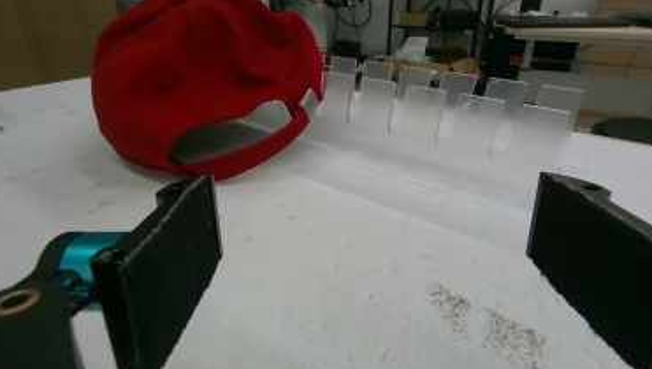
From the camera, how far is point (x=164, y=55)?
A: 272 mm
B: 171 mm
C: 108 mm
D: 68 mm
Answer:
A
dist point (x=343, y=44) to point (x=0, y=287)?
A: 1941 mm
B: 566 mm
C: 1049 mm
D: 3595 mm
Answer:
D
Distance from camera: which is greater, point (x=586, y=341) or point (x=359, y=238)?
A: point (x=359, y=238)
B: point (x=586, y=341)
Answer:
A
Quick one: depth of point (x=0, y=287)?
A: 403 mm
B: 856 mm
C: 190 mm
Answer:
C
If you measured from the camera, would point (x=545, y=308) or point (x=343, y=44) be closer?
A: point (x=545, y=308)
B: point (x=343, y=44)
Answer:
A
